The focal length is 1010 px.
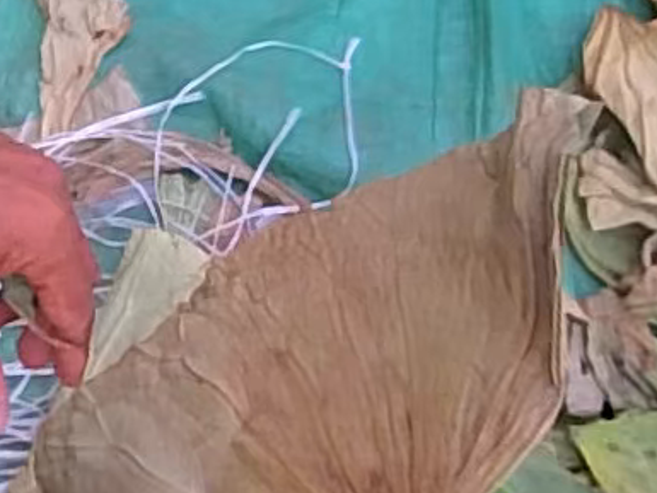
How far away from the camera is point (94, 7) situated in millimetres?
801

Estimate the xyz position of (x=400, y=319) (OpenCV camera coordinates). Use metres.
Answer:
(0.025, 0.026, 0.386)

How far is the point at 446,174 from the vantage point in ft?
1.406

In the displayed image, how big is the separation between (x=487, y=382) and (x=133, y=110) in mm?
525

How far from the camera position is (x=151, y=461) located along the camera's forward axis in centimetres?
40.2

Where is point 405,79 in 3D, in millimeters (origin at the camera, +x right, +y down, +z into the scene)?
(62, -140, 854)

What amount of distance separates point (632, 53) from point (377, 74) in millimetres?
206

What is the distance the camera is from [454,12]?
88.9cm

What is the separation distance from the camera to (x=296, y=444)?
14.41 inches

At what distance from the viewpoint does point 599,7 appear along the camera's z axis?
0.919m

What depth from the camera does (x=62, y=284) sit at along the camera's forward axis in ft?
1.042

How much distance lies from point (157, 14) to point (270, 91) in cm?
12.6

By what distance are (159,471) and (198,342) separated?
6.3 centimetres

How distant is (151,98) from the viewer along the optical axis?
802 millimetres

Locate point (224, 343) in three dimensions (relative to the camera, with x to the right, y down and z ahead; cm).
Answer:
(-4.4, 4.0, 42.7)

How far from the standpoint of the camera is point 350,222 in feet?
1.452
